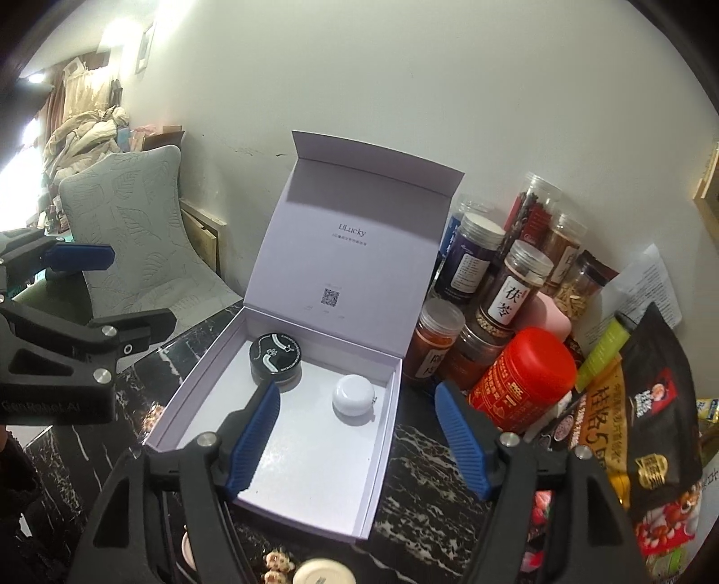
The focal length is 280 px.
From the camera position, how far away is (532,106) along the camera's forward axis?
255mm

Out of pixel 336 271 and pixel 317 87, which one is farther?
pixel 317 87

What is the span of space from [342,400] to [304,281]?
0.501 ft

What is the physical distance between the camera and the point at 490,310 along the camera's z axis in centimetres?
32.2

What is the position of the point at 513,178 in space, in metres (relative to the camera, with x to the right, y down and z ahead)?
(0.232, -0.197, 0.328)

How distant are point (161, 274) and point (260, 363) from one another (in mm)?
673

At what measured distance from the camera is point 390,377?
1.176ft

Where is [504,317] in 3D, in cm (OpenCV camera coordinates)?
(18.4, 0.8, 31.0)

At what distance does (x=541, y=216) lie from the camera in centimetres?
30.1

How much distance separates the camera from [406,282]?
0.335 meters

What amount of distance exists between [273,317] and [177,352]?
0.155 meters

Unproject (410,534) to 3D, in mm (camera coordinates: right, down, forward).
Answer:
(57, 240, 221)

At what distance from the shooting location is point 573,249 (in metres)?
0.288

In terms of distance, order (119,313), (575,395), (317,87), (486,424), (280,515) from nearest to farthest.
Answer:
(486,424) < (280,515) < (575,395) < (317,87) < (119,313)

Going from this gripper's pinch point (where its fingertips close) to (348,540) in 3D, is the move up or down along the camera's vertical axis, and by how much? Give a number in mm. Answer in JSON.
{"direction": "down", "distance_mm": 181}

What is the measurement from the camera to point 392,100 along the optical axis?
0.371 meters

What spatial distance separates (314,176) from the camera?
1.122 feet

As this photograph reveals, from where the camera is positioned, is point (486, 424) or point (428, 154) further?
point (428, 154)

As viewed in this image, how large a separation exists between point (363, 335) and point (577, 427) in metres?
0.285

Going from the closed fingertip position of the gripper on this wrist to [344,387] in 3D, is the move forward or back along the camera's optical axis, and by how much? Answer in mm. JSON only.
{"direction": "forward", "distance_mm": 183}

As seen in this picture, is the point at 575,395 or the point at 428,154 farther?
the point at 428,154

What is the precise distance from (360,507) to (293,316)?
24.0 centimetres

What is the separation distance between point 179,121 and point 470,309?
1.214m

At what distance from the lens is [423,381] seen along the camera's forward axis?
1.233 ft

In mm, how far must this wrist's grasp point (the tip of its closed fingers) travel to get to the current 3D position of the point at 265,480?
203

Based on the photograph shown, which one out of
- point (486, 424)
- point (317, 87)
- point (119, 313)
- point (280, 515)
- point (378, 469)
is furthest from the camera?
point (119, 313)

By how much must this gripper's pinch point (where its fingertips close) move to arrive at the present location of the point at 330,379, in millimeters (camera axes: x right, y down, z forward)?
(-37, 54, 228)
